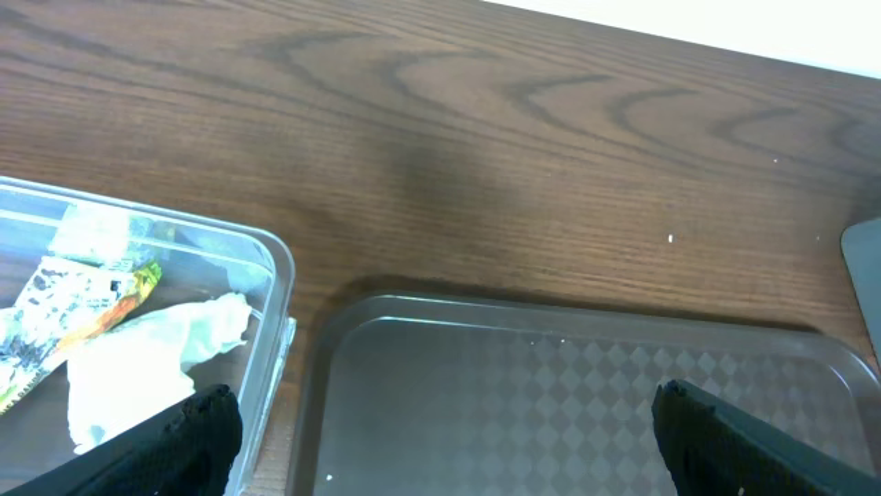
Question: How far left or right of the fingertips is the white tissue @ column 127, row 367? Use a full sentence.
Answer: The left-right offset of the white tissue @ column 127, row 367 with respect to the end effector is 16.2 cm to the left.

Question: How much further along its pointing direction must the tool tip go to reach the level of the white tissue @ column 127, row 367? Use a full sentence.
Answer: In the pointing direction, the distance still to close between the jaws and the white tissue @ column 127, row 367 is 10.7 cm.

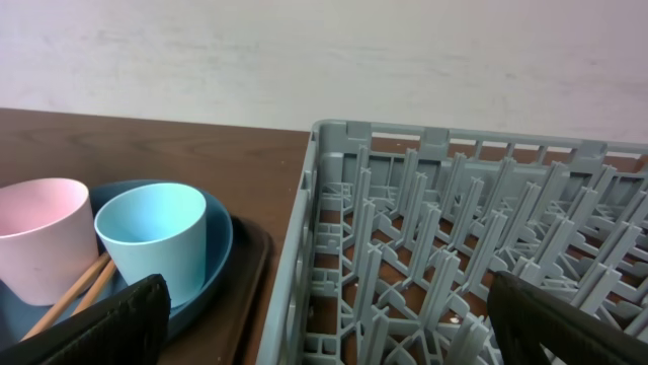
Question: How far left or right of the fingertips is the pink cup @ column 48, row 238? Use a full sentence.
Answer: The left-right offset of the pink cup @ column 48, row 238 with respect to the end effector is 19.1 cm to the left.

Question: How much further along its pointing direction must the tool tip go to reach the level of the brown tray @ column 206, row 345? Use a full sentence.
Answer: In the pointing direction, the distance still to close between the jaws and the brown tray is 10.1 cm.

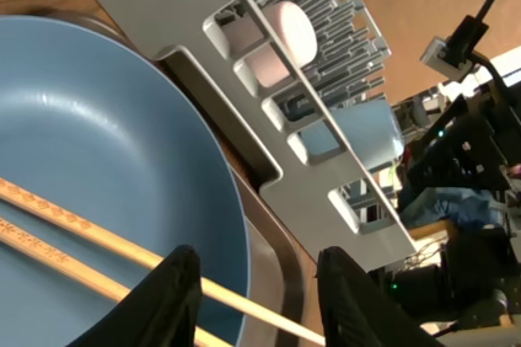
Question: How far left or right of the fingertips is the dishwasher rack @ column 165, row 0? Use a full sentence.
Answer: The left-right offset of the dishwasher rack with respect to the end effector is 6.8 cm to the left.

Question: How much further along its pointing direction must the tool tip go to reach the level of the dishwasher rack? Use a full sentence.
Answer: In the pointing direction, the distance still to close between the jaws and the dishwasher rack is 23.7 cm.

